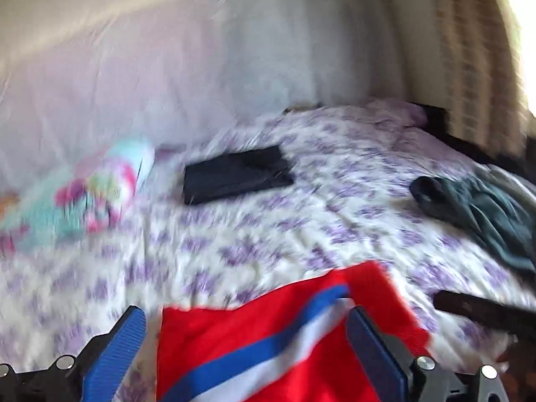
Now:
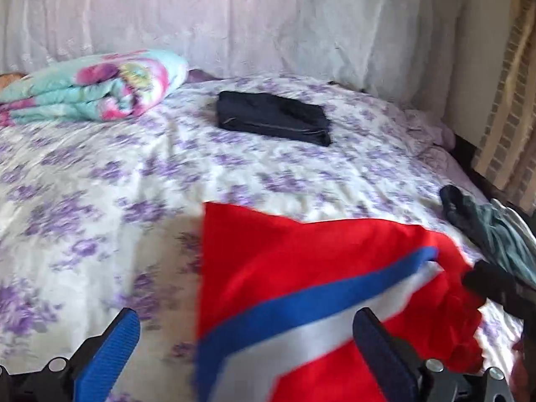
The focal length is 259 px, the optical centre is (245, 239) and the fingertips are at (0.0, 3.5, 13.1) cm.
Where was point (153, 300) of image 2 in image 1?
[142, 389]
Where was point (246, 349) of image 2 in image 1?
out of view
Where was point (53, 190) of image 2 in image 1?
[64, 318]
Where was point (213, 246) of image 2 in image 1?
[166, 347]
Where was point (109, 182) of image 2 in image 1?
[101, 299]
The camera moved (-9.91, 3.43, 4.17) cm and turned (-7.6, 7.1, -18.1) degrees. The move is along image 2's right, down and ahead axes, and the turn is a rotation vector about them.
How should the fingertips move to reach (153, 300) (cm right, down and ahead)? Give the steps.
Match in image 1: (142, 389)
Lens distortion: too large to triangulate
Depth by eye ≈ 16.1 cm
Right of the camera ≈ -6.1 cm
Down from the camera ≈ 4.1 cm
From the fingertips = (right, down, depth) - fingertips = (-6.1, 4.1, 16.1) - (0.0, 3.5, 13.1) = (-6.1, 0.6, 3.0) cm
Between the fingers? no
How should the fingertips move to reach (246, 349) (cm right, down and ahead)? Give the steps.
Match in image 1: out of view, so can't triangulate
Depth by eye ≈ 11.5 cm
Right of the camera ≈ 0.0 cm
Down from the camera ≈ 5.2 cm
From the fingertips = (right, down, depth) - fingertips = (0.0, 5.2, 11.5) - (0.0, 3.5, 13.1) = (0.0, 1.7, -1.6) cm
Between the fingers? maybe
